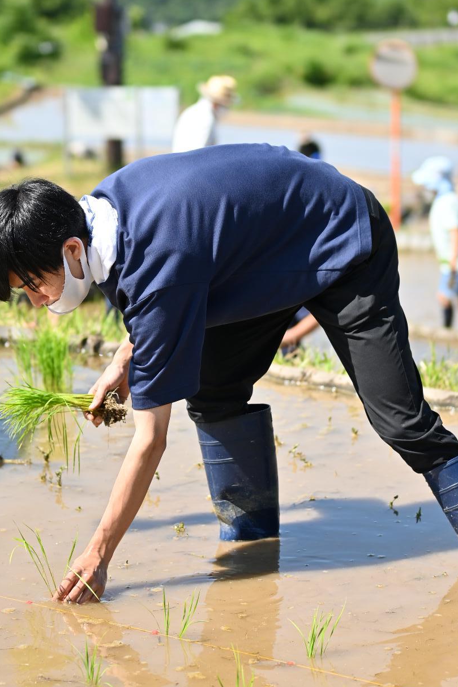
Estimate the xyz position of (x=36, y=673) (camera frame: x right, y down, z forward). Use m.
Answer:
(-0.51, 0.88, 7.31)

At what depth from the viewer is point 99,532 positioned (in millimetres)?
7644

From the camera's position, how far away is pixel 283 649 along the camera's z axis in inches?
301

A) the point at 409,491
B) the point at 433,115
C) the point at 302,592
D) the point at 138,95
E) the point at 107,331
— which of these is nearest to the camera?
the point at 302,592

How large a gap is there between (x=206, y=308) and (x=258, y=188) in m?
0.36

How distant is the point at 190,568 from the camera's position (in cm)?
878

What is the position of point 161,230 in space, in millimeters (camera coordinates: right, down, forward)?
(-177, -294, 7161)

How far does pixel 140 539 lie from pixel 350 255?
1.88m

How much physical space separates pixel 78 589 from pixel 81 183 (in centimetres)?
3550

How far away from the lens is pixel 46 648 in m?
7.60

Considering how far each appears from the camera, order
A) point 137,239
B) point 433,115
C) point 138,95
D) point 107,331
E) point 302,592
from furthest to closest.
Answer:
point 433,115 > point 138,95 > point 107,331 > point 302,592 > point 137,239

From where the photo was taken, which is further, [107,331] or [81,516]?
[107,331]

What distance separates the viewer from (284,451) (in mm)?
11233

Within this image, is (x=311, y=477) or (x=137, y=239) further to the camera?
(x=311, y=477)

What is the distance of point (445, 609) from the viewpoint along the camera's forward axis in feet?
26.8

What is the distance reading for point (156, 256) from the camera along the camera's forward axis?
7115mm

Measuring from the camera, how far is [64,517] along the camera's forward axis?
9.61 meters

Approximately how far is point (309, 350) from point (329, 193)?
8274mm

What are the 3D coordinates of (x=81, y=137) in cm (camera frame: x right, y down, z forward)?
(-235, -327, 4367)

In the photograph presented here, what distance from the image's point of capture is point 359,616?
8064 mm

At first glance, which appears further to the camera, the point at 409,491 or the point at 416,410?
the point at 409,491

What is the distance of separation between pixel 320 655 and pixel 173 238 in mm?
1261

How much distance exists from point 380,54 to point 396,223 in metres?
2.98
